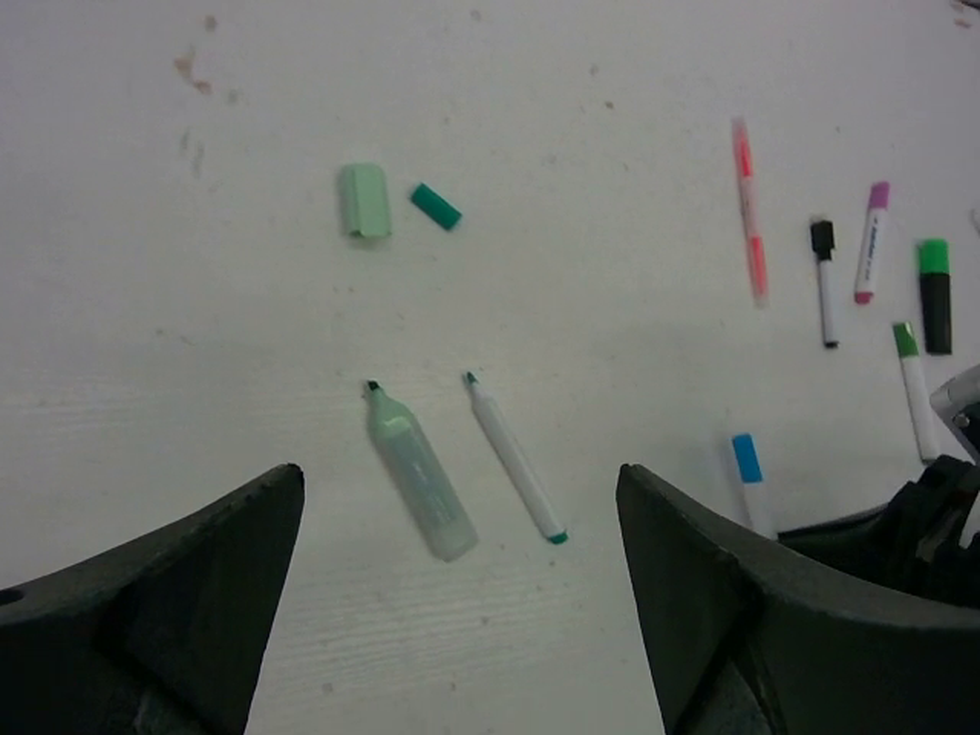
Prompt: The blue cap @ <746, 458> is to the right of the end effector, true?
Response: Yes

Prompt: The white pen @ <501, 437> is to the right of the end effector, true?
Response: Yes

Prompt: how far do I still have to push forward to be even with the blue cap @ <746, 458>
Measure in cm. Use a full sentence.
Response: The fingertips would draw even with the blue cap @ <746, 458> after a forward move of 14.6 centimeters.

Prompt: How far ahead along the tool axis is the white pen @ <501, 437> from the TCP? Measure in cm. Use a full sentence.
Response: The approach-axis offset between the TCP and the white pen @ <501, 437> is 11.8 centimeters.

